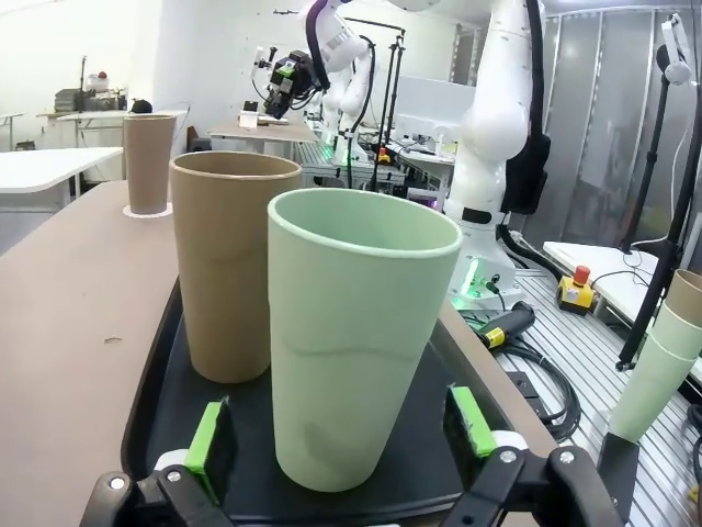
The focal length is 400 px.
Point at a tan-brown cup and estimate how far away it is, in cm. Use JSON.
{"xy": [223, 191], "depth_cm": 20.9}
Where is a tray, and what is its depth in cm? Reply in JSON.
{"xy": [415, 482], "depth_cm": 21.2}
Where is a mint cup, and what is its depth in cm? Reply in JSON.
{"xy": [362, 262], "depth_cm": 13.5}
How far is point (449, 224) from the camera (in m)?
0.170
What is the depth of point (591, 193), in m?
2.717
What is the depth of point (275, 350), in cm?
17.6
